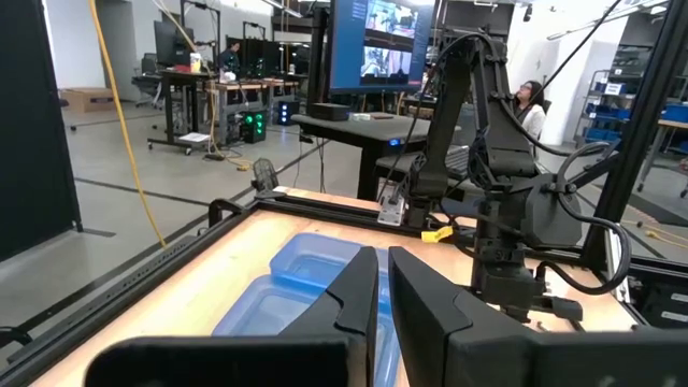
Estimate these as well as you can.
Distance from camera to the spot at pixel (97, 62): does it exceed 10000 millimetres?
No
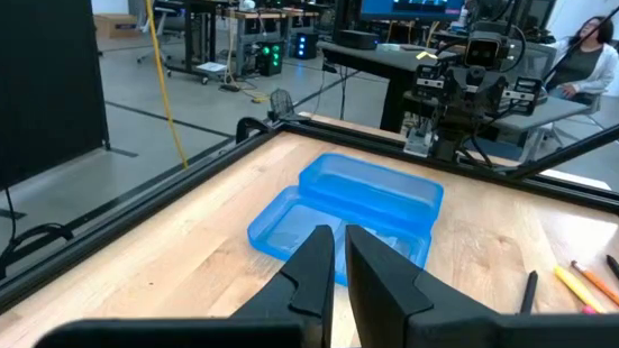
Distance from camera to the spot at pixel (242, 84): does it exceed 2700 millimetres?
Yes
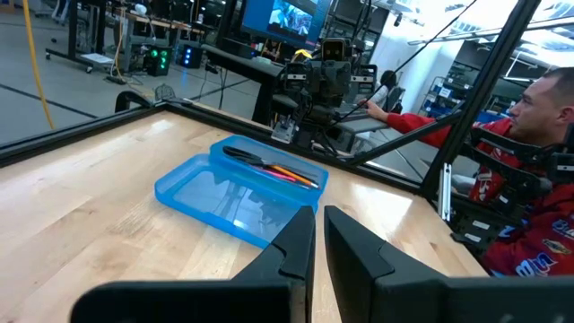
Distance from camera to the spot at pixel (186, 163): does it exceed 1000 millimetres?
No
